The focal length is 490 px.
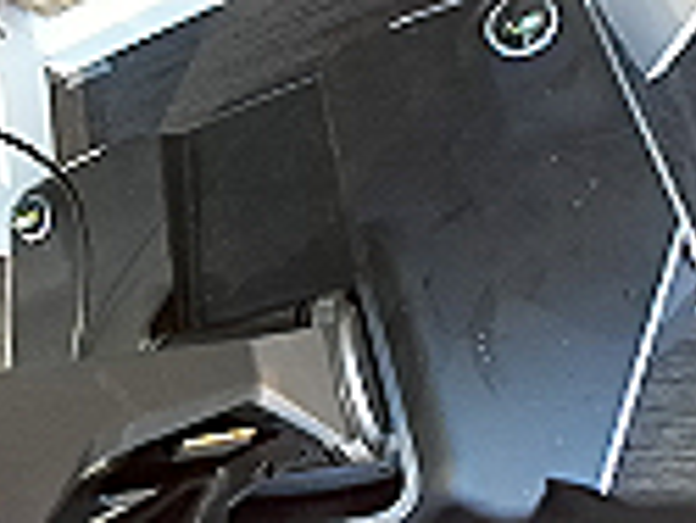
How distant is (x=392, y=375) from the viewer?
36.6 cm

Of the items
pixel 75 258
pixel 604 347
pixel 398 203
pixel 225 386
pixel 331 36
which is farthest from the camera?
pixel 331 36

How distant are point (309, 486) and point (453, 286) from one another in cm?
21.8

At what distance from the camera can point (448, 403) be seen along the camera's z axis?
0.381 metres

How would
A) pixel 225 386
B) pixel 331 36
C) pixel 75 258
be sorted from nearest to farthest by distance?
pixel 225 386 < pixel 75 258 < pixel 331 36

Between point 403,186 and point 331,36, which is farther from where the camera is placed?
point 331,36

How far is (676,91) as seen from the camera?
64.0 cm

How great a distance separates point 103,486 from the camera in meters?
0.243

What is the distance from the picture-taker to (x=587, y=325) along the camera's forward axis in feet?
1.208

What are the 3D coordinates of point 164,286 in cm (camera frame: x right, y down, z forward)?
(-18.6, 2.5, 47.5)

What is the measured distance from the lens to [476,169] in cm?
41.4

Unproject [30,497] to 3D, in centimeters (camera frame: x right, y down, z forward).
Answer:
(-7.5, 5.6, 10.7)

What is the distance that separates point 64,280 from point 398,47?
1.404 ft

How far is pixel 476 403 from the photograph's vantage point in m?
0.376

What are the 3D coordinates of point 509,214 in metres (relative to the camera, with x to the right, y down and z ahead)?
(0.127, -0.037, 0.400)

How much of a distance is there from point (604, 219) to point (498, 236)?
7.4cm

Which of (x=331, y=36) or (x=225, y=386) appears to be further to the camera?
(x=331, y=36)

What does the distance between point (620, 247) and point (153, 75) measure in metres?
0.785

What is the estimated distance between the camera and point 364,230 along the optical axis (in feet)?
1.410

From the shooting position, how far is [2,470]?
10.3 cm

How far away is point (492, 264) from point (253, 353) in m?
0.226

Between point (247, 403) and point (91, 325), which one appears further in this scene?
point (91, 325)

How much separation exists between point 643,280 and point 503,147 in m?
0.142
